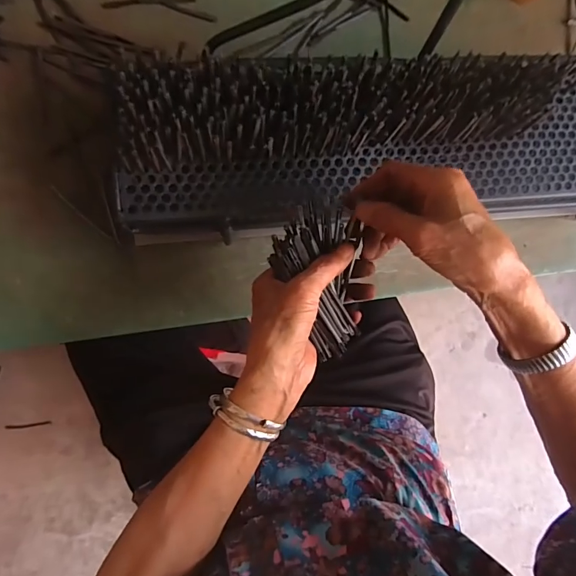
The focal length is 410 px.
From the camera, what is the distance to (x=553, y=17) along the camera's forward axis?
0.526m

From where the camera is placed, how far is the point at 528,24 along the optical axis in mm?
532

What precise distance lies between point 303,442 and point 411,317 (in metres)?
0.790

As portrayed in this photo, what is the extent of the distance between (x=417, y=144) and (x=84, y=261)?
362mm

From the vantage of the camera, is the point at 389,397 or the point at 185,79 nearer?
the point at 185,79

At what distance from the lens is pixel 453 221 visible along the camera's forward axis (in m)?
0.284

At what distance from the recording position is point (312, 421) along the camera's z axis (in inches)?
18.78

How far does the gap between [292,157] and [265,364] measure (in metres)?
0.204

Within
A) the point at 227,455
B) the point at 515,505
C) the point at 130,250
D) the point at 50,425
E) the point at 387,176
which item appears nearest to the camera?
the point at 227,455

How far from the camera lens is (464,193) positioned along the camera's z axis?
0.942 feet

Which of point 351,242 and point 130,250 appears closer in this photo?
point 351,242

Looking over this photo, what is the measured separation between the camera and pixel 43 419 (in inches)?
38.58

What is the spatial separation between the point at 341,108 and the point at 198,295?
23.6 centimetres

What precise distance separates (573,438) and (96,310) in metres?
0.470

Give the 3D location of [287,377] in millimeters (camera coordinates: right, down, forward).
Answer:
(1, 68, 295)

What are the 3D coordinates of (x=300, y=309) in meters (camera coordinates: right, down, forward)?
(0.010, 0.018, 0.301)

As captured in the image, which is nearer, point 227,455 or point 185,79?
point 227,455

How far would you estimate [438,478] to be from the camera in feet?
1.386

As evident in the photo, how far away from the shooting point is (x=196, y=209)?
1.244 feet

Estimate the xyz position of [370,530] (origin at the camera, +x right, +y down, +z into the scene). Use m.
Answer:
(0.062, 0.180, 0.283)

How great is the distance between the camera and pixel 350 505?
31.2cm

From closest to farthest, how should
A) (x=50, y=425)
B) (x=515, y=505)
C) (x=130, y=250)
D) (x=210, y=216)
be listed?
(x=210, y=216)
(x=130, y=250)
(x=50, y=425)
(x=515, y=505)

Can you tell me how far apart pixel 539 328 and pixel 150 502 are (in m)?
0.319
